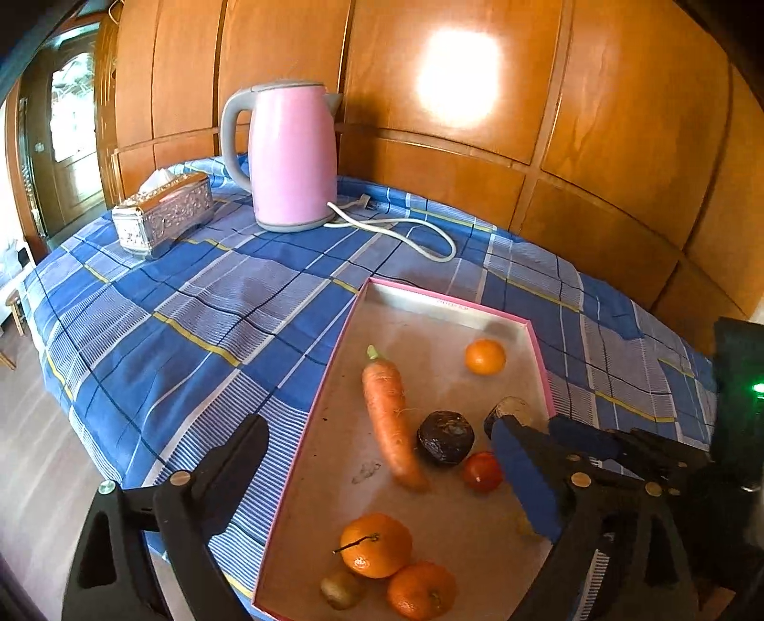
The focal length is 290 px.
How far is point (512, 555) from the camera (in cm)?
14.4
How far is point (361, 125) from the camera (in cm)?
46.2
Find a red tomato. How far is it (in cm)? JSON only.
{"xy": [481, 473], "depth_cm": 17.2}
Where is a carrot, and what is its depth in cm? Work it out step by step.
Pixel: (383, 384)
Endpoints: (372, 424), (405, 416)
Span in the image = √((405 - 372)² + (424 - 416)²) = 34 px
Real span ≈ 2.3 cm
Distance from the camera = focal length · real span / span in the image = 290 · 2.3 / 34 = 19.6 cm
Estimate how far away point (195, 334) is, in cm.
25.3
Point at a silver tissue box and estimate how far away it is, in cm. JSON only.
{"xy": [149, 220], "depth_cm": 31.7}
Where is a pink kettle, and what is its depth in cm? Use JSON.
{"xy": [290, 182], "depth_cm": 37.4}
